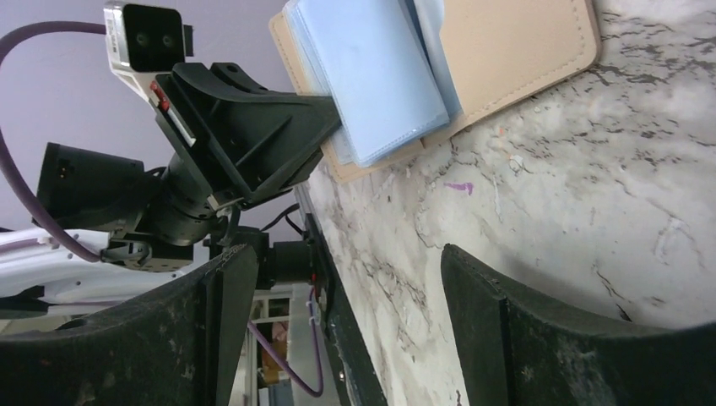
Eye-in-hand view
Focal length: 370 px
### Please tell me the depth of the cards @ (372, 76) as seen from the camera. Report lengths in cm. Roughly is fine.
17 centimeters.

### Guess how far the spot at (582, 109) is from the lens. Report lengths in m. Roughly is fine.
0.11 meters.

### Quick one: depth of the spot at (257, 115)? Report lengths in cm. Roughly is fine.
22 centimeters.

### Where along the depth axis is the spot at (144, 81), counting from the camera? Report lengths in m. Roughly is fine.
0.24 meters.

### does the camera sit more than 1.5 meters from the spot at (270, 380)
Yes.

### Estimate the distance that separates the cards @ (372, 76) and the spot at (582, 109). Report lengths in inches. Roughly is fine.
4 inches.

